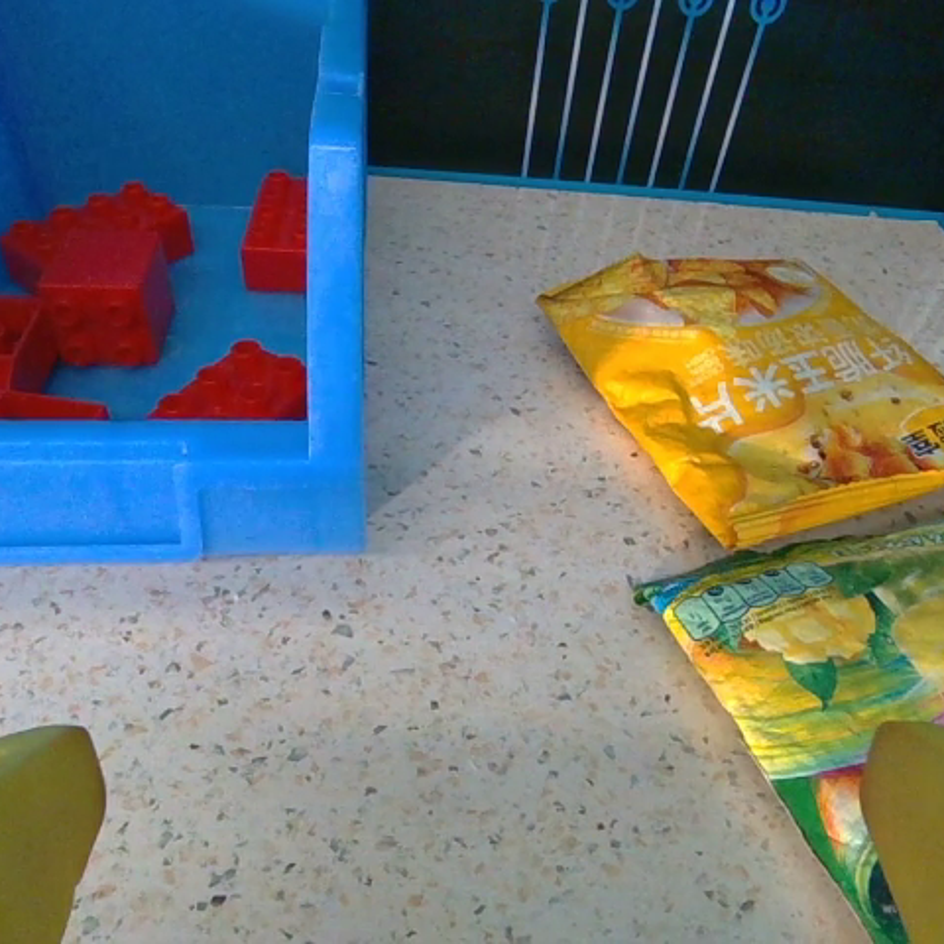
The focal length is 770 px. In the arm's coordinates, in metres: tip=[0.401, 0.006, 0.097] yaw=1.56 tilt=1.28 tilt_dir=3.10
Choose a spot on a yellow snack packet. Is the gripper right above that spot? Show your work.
Yellow snack packet: at (781, 382)
Spot straight below the gripper: below the picture
Offset right in the picture ≈ 0.108 m
Offset up in the picture ≈ 0.167 m
Picture right, in the arm's axes = (cos(yaw), sin(yaw)) = (cos(1.56), sin(1.56)) = (0.011, 1.000)
Picture up, in the arm's axes = (-sin(yaw), cos(yaw)) = (-1.000, 0.011)
Move = offset right · picture right + offset up · picture up = 0.108 · (0.011, 1.000) + 0.167 · (-1.000, 0.011) = (-0.166, 0.110) m
Target = tip + move = (0.401, 0.006) + (-0.166, 0.110) = (0.235, 0.116) m
Distance to move = √((-0.166)² + 0.110²) = 0.199 m
Lined up (within 0.02 m)? 0.199 ≥ 0.02, so no
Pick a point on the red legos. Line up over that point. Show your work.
Red legos: at (73, 294)
Spot straight below the gripper: below the picture
Offset right in the picture ≈ -0.126 m
Offset up in the picture ≈ 0.178 m
Picture right, in the arm's axes = (cos(yaw), sin(yaw)) = (cos(1.56), sin(1.56)) = (0.011, 1.000)
Picture up, in the arm's axes = (-sin(yaw), cos(yaw)) = (-1.000, 0.011)
Move = offset right · picture right + offset up · picture up = -0.126 · (0.011, 1.000) + 0.178 · (-1.000, 0.011) = (-0.179, -0.124) m
Target = tip + move = (0.401, 0.006) + (-0.179, -0.124) = (0.222, -0.118) m
Distance to move = √((-0.179)² + (-0.124)²) = 0.218 m
Lined up already (within 0.02 m)? 0.218 ≥ 0.02, so no
